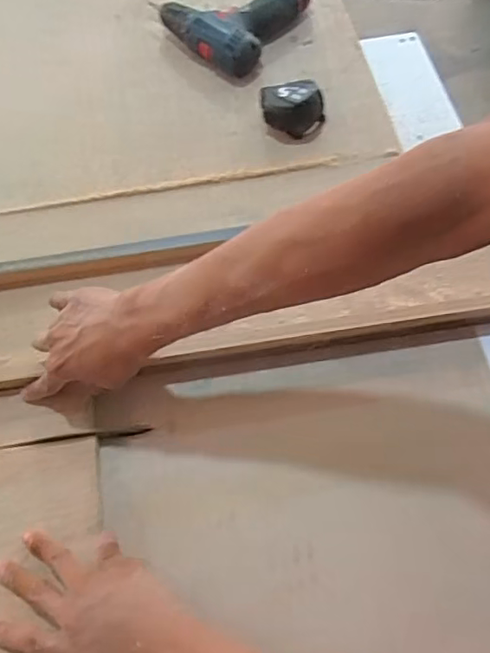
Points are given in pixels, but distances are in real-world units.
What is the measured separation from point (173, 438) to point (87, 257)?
0.694 feet

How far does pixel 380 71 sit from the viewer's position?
0.753m

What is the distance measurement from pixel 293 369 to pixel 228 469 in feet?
0.390

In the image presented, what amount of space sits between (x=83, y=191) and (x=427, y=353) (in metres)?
0.442

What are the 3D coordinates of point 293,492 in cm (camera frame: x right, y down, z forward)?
(4.3, 15.0, 54.4)

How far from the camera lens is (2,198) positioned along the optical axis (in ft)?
2.215

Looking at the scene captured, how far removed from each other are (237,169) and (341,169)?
0.416ft

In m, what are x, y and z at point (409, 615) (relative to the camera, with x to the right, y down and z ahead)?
(0.136, 0.238, 0.506)

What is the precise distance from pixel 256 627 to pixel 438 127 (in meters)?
0.595

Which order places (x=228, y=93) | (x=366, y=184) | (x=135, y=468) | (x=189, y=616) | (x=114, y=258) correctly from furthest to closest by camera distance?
(x=228, y=93)
(x=114, y=258)
(x=135, y=468)
(x=189, y=616)
(x=366, y=184)

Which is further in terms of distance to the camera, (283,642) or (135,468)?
(135,468)

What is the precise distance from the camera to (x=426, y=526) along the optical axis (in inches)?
21.04

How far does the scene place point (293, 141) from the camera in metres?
0.705

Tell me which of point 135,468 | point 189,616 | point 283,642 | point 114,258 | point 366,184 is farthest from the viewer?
point 114,258

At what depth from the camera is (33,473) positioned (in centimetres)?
53.0

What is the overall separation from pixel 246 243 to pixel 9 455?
1.047 feet

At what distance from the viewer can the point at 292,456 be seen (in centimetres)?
55.5

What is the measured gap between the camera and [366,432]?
563 millimetres

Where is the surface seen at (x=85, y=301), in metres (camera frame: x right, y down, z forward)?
(-0.143, -0.024, 0.492)

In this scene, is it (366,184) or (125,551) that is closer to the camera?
(366,184)

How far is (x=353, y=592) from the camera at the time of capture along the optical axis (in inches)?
20.29

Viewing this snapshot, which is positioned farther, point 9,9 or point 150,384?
point 9,9

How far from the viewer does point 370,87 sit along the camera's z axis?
740 millimetres
